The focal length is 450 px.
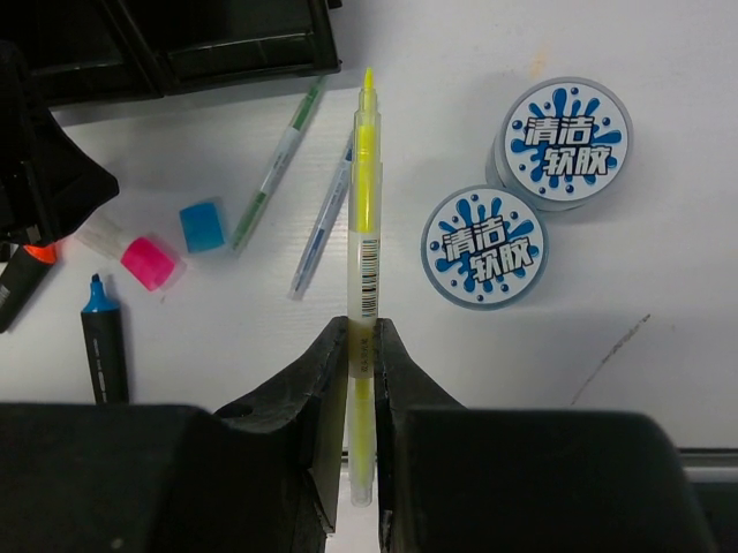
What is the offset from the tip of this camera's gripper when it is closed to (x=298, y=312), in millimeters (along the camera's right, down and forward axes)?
(-50, 8, 165)

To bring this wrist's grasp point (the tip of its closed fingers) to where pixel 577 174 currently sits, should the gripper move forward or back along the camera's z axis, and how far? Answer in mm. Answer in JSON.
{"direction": "forward", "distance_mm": 71}

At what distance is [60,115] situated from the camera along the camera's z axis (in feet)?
1.098

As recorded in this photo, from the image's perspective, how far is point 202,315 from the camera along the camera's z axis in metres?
0.324

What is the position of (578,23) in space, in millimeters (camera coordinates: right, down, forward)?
(126, -158, 283)

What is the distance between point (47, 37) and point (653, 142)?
0.429 metres

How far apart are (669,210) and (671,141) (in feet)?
0.140

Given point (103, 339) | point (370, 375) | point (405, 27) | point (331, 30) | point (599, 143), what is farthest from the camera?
point (103, 339)

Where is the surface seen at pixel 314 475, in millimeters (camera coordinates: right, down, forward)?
(-8, 26, 57)

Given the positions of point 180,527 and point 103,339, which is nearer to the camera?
point 180,527

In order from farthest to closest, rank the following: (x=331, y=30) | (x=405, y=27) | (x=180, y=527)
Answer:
1. (x=405, y=27)
2. (x=331, y=30)
3. (x=180, y=527)

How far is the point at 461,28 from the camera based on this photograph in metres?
0.293

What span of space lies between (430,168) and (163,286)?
0.209 m

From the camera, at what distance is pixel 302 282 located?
31.3 cm

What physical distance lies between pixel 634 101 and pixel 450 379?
0.212 meters

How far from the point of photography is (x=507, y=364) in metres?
0.296

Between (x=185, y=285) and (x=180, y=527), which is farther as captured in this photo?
(x=185, y=285)

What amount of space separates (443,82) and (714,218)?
189mm

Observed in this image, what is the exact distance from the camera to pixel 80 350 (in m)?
0.339

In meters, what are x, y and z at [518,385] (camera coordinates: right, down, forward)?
(0.091, 0.074, 0.296)

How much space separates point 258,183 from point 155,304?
0.118m

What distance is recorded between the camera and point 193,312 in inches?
12.81

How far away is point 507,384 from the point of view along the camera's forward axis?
0.296m

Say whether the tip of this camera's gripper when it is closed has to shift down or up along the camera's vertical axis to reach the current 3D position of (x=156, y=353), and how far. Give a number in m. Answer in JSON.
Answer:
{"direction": "down", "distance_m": 0.040}

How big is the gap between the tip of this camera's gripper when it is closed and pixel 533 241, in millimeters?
117

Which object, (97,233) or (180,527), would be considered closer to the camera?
(180,527)

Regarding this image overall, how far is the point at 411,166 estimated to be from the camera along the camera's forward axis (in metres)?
0.301
